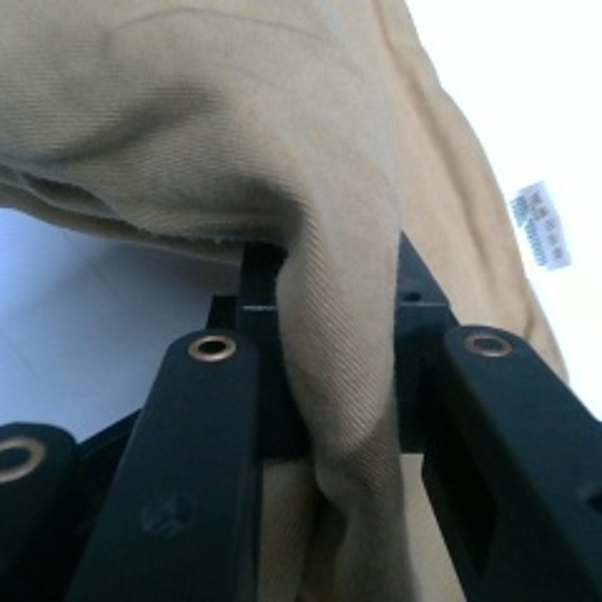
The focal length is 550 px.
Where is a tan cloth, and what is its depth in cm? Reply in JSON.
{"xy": [196, 126], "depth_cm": 7.6}
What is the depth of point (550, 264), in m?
0.198
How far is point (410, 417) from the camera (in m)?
0.088
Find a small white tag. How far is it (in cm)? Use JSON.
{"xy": [535, 219], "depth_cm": 20.1}
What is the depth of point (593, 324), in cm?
19.5
